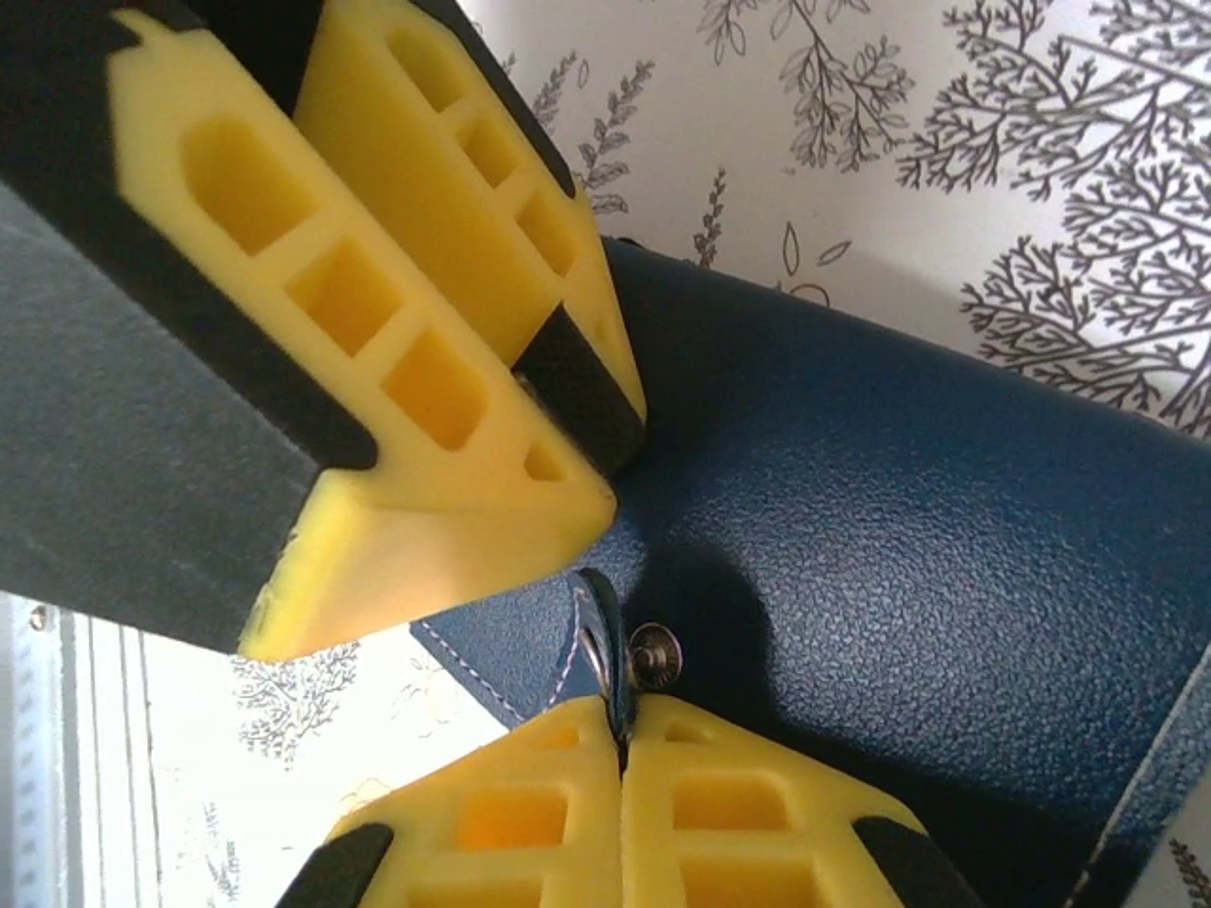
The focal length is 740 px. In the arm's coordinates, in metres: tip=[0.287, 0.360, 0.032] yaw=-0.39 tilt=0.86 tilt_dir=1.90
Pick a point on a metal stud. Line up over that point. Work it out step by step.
Metal stud: at (655, 655)
Spot straight below the gripper: (702, 710)
Offset right in the image ~ 0.002 m
Offset up in the image ~ 0.009 m
Image right, in the arm's axes = (cos(yaw), sin(yaw)) = (cos(-0.39), sin(-0.39)) = (0.925, -0.380)
Image up, in the arm's axes = (-sin(yaw), cos(yaw)) = (0.380, 0.925)
Move = offset right * image right + offset up * image up = 0.002 * (0.925, -0.380) + 0.009 * (0.380, 0.925) = (0.005, 0.008) m
Target = tip + move = (0.287, 0.360) + (0.005, 0.008) = (0.292, 0.368) m
Distance to move = sqrt(0.005**2 + 0.008**2) = 0.009 m
Lined up to begin with (within 0.02 m)? 0.009 < 0.02, so yes
